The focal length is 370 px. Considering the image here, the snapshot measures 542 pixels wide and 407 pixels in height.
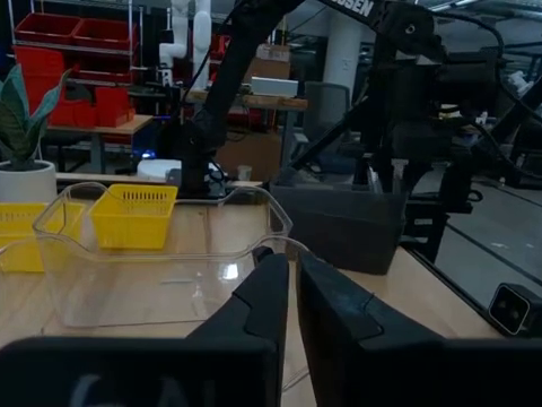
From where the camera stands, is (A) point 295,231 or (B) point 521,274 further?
(B) point 521,274

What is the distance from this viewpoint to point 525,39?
4613mm

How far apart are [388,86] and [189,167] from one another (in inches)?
16.18

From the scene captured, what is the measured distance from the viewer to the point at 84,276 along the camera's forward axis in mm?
473

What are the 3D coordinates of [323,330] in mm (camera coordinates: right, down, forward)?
(11, 27, 78)

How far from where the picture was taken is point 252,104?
2.384 m

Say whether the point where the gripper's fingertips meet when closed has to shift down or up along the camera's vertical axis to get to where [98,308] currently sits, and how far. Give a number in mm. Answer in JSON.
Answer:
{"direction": "down", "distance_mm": 101}

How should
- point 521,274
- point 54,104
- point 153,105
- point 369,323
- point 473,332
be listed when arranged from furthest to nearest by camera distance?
point 153,105 > point 521,274 > point 54,104 > point 473,332 > point 369,323

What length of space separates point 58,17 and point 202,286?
4041 mm

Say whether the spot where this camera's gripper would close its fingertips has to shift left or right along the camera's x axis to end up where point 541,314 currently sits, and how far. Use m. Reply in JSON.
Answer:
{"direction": "right", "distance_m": 0.300}

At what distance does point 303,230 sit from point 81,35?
384.4cm

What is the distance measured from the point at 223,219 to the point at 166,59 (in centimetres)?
209.8

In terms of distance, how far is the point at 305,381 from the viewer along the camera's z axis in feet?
1.164

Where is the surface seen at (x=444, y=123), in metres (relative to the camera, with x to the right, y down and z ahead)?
(0.240, -0.110, 0.510)

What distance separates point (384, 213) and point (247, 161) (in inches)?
91.60

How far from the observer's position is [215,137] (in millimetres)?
722

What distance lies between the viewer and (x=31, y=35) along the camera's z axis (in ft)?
11.231

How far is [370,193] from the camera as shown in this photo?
0.508m

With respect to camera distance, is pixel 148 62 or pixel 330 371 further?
pixel 148 62

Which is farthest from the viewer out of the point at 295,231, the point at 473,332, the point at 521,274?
the point at 521,274

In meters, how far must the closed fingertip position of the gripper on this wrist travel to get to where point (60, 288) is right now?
0.435

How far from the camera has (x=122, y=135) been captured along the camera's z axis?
2.023m

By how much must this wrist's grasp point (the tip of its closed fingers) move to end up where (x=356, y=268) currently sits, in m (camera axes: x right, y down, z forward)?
(0.122, 0.079, 0.449)

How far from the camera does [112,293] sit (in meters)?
0.446

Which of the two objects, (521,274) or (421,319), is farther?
(521,274)

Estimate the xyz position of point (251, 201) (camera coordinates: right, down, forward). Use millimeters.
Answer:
(-44, -4, 816)

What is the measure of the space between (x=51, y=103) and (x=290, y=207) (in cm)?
47.7
